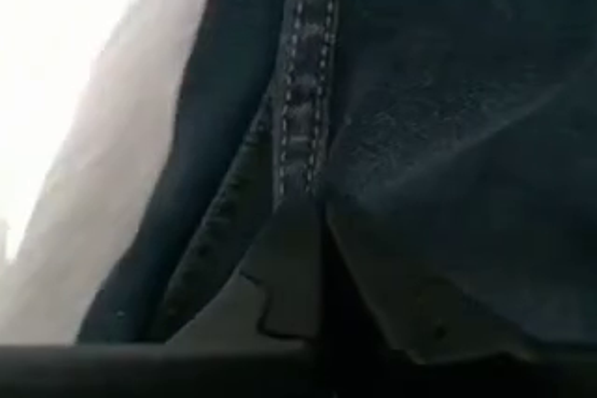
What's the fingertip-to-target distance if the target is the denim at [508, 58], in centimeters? around 8.0 centimeters
